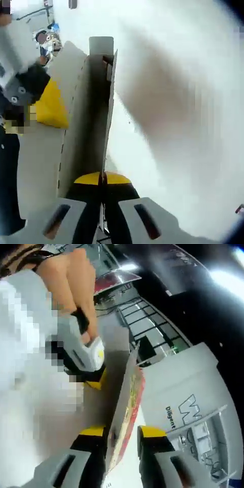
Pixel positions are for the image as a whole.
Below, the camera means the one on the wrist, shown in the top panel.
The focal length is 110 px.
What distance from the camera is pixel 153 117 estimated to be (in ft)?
0.746

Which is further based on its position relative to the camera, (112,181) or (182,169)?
(182,169)

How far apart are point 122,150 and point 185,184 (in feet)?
0.852

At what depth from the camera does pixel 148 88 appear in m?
0.203

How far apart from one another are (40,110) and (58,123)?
0.082 feet

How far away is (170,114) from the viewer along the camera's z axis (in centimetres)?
18.2

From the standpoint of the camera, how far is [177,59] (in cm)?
11.9

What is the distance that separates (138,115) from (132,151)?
167 mm

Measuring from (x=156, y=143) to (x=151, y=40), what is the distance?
0.223 metres

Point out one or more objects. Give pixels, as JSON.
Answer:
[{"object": "coffee pouch", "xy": [99, 101]}]

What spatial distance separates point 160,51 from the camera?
0.444 ft

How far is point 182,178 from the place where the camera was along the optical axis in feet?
0.662

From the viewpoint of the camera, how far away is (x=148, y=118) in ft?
0.810

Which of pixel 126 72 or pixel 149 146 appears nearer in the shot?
pixel 126 72

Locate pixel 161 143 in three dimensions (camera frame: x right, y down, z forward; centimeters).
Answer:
(9.4, 4.9, 23.6)

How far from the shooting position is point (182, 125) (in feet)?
0.542

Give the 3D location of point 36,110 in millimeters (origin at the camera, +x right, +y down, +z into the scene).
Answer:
(-65, -9, 63)

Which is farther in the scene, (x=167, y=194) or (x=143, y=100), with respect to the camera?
(x=167, y=194)
